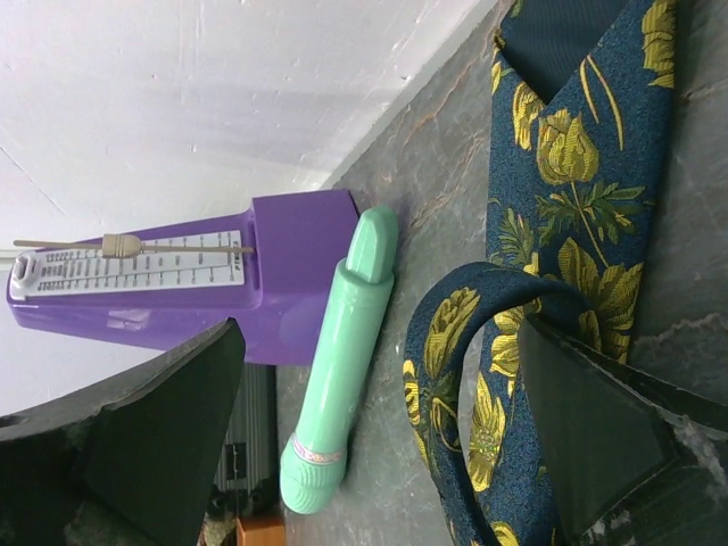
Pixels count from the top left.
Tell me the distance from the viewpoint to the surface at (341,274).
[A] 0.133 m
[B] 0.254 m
B
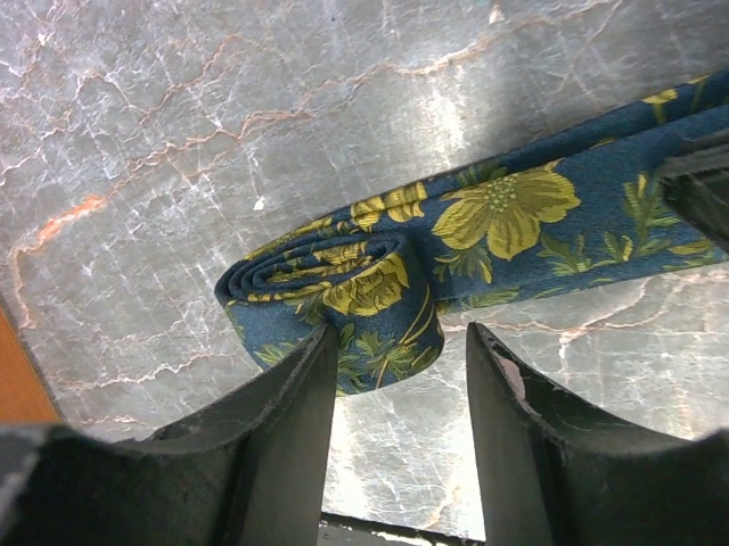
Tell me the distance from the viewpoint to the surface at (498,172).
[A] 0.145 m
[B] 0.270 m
A
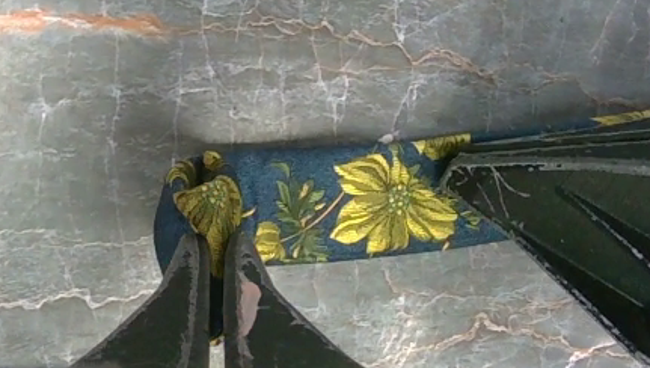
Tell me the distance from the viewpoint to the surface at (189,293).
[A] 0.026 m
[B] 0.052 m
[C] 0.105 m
C
